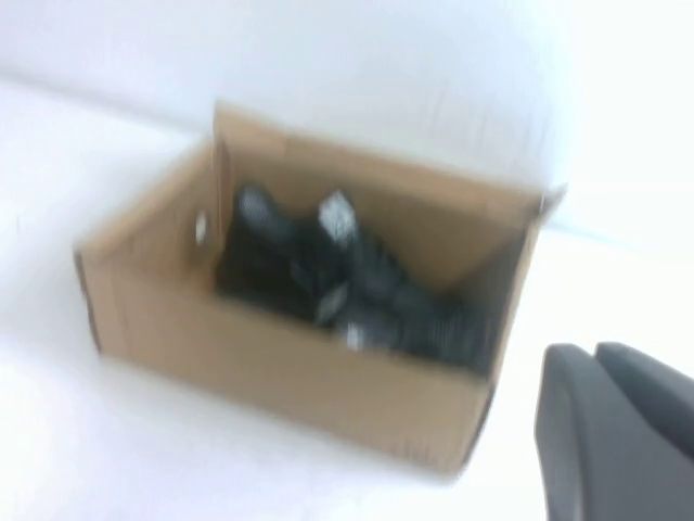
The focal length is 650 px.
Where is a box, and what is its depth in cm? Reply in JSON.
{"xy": [463, 232], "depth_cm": 60.6}
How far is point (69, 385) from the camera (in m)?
0.540
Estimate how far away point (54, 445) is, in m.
0.494
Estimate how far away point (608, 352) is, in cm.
11.3
